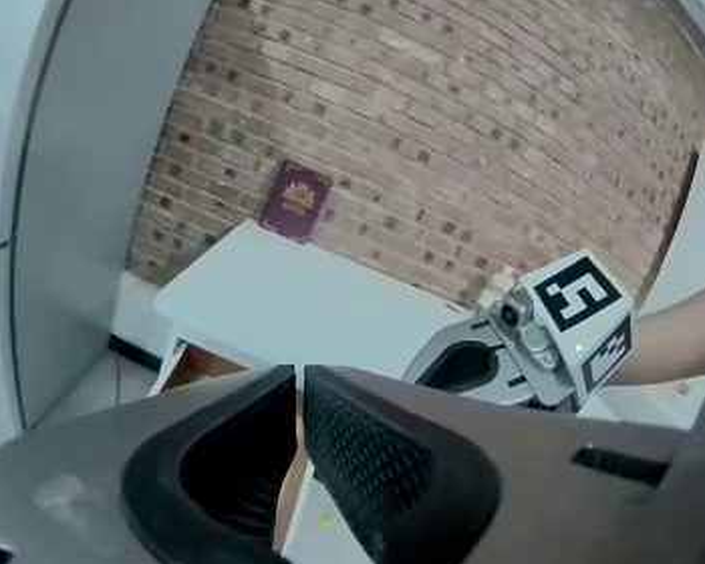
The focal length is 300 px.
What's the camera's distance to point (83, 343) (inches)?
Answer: 29.9 inches.
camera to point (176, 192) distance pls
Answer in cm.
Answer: Looks like 83.9 centimetres.
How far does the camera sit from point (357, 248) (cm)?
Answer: Close to 99.3 centimetres.
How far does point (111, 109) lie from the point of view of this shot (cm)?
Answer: Depth: 44.3 centimetres.
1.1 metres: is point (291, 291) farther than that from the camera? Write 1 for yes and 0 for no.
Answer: 0
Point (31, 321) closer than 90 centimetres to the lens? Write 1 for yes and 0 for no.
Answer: 1
